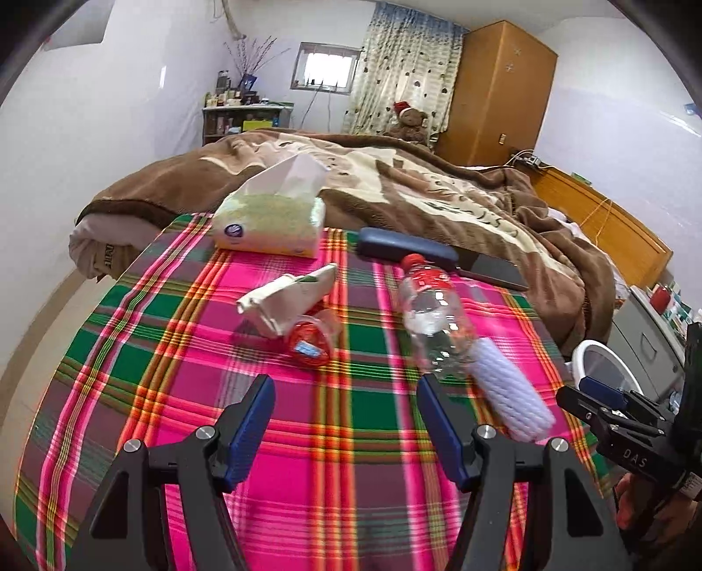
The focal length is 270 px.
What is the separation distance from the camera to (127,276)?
0.795 ft

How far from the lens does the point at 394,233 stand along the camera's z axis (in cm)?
37.0

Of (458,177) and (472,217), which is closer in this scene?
(472,217)

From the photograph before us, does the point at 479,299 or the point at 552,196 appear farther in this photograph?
the point at 552,196

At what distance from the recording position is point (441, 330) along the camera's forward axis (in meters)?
0.209

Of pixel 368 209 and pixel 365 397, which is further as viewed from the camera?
pixel 368 209

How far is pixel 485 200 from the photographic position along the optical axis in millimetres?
1023

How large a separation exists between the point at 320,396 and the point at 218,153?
0.845 meters

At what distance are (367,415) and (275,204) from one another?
0.836 feet

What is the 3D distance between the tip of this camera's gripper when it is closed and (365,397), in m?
0.081

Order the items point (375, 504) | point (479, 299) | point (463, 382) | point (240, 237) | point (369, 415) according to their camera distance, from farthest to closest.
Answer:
point (479, 299) → point (240, 237) → point (463, 382) → point (369, 415) → point (375, 504)

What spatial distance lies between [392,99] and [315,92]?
715 mm

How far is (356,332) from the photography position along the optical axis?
0.254 metres

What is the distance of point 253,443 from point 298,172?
0.287m

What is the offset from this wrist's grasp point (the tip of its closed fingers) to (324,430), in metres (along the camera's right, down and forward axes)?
(-0.017, 0.051, 0.045)

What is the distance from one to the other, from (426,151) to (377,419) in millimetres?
1547

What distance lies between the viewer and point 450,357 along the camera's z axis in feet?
0.672

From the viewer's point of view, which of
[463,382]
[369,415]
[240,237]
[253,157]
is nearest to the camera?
[369,415]

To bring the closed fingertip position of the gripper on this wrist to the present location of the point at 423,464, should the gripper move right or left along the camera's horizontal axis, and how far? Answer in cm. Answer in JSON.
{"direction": "right", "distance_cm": 5.4}

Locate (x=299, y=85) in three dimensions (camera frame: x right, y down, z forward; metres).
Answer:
(-0.447, -2.057, 1.839)

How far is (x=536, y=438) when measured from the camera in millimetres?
175

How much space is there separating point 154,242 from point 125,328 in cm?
16.7

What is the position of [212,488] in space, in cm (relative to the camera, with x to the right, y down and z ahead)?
(-3.5, 4.6, 5.1)

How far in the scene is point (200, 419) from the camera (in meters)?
0.158

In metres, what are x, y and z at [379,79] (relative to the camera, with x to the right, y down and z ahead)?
(0.277, -2.033, 1.749)

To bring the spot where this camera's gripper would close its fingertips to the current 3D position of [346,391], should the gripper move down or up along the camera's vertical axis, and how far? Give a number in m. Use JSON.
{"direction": "down", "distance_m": 0.029}

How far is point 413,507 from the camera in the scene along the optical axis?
140 mm
